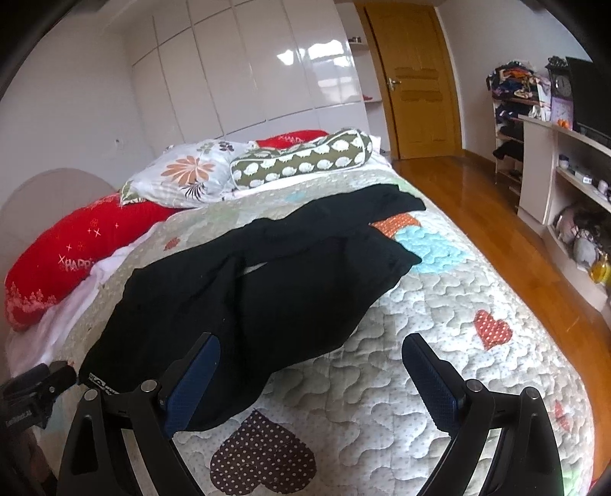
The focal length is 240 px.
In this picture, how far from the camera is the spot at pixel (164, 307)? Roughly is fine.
26 cm or so.
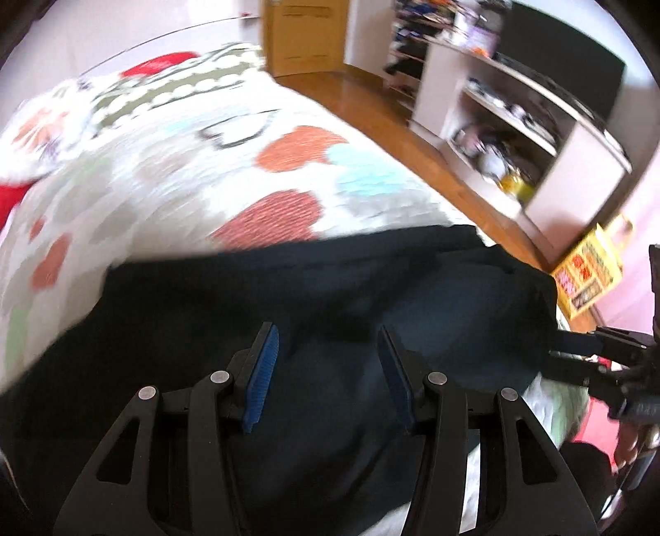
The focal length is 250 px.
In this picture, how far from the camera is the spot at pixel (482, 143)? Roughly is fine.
105 cm or so.
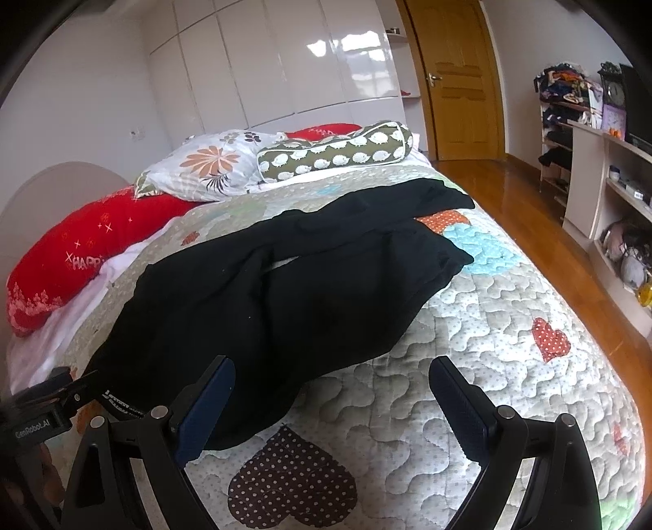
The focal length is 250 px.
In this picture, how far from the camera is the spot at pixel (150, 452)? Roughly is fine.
4 cm or so.
